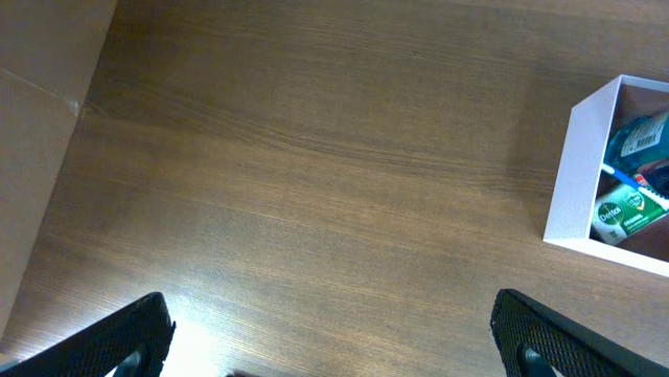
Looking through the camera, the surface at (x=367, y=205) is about 473 millimeters away.
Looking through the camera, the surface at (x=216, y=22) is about 555 millimeters away.
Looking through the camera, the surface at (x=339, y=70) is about 513 millimeters away.
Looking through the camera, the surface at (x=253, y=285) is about 473 millimeters away.
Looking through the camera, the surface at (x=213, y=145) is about 517 millimeters away.
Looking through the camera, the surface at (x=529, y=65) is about 480 millimeters away.
